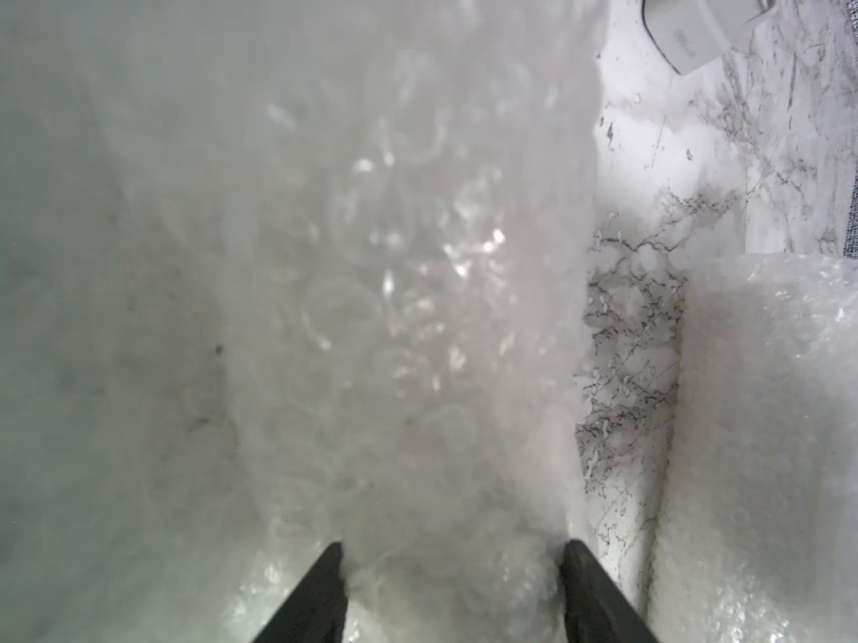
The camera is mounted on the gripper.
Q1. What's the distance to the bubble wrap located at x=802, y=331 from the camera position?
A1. Maybe 18.7 centimetres.

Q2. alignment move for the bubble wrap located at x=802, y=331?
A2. Approximately 17.8 centimetres right and 0.9 centimetres up.

